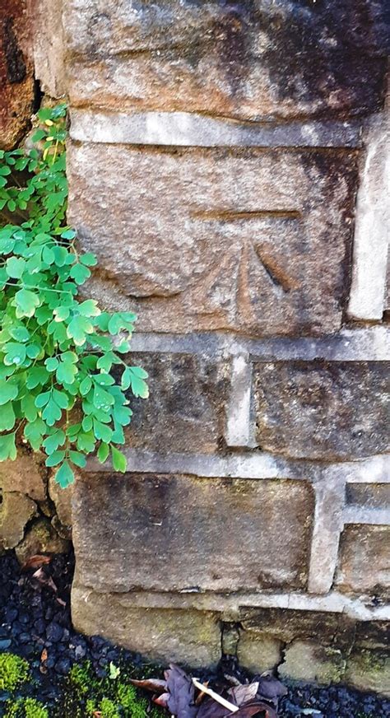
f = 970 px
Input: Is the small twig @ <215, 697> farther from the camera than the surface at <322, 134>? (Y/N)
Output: Y
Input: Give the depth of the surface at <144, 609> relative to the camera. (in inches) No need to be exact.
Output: 41 inches
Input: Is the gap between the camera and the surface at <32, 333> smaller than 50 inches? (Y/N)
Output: Y
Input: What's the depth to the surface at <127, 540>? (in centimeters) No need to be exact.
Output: 101 centimeters
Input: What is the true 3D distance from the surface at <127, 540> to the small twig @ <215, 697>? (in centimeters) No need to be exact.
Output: 19 centimeters
